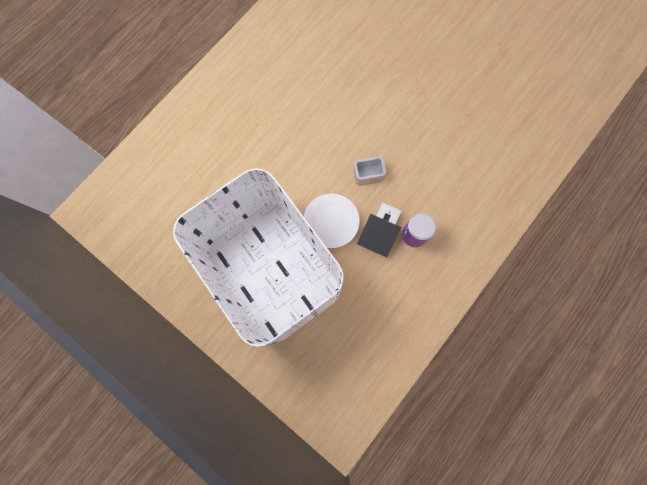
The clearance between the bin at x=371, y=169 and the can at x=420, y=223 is 15.0 cm.
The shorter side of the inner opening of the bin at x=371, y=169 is 4.6 cm.
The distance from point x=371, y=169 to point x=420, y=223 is 24.6 cm.
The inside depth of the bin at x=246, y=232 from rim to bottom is 27.0 cm.
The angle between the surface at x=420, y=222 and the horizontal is 0 deg.
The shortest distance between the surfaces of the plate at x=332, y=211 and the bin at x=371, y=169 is 5.6 cm.
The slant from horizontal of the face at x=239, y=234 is 0 deg.
